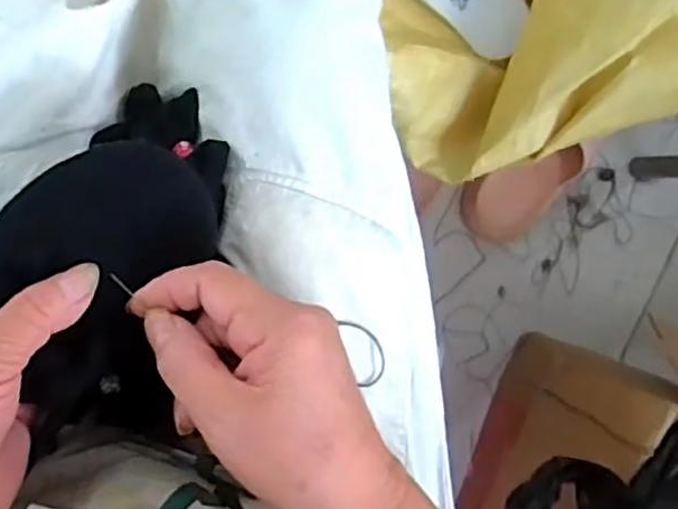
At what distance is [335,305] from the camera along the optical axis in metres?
0.386

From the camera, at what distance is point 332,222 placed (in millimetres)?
381

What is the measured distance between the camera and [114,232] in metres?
0.316

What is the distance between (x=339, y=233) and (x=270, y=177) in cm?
4.7

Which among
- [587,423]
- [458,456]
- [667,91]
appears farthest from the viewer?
[458,456]

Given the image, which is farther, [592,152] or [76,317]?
[592,152]

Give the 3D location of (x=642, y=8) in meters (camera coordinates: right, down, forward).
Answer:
(0.231, -0.189, 0.563)

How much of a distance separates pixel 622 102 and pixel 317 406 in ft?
1.448

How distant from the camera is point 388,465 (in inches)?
12.30

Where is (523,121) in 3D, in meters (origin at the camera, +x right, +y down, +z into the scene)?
(0.157, -0.115, 0.630)

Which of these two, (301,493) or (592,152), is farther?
(592,152)

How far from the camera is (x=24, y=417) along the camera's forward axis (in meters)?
0.327

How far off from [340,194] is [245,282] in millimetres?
108

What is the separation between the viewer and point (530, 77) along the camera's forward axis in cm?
62.5

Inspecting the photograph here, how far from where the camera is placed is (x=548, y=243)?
90.9 cm

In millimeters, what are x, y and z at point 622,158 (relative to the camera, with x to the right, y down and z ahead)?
(350, -122, 931)

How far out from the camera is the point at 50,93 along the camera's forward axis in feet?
1.177

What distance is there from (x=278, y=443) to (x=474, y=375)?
64.3cm

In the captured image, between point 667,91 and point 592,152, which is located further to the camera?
point 592,152

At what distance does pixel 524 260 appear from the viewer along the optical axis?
35.51 inches

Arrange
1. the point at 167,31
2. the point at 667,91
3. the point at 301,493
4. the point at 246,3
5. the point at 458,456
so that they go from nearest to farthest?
the point at 301,493 → the point at 246,3 → the point at 167,31 → the point at 667,91 → the point at 458,456

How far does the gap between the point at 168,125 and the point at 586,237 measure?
66.4 centimetres

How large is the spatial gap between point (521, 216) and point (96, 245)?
2.151 ft
